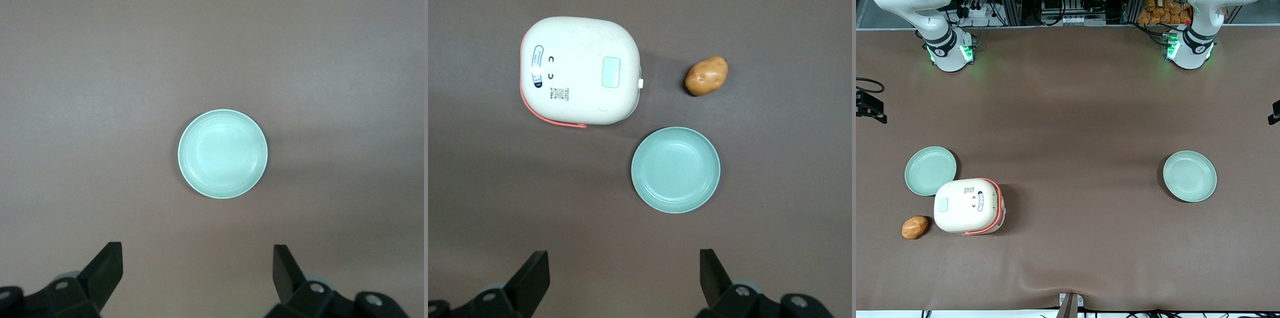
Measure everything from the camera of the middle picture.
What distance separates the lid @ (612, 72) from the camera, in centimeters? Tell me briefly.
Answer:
In this image, the depth of the lid @ (612, 72) is roughly 38.9 centimeters.
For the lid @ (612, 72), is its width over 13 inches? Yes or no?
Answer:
no
